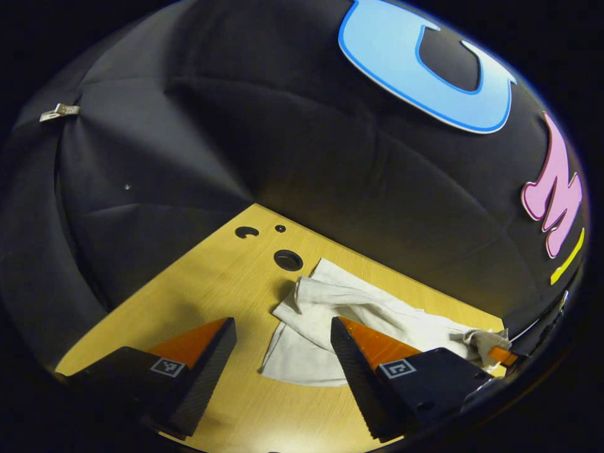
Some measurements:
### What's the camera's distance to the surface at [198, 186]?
38.7 cm

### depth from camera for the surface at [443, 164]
23.0 cm

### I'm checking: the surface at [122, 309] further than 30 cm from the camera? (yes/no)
no

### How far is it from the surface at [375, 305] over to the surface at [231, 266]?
22.5 cm

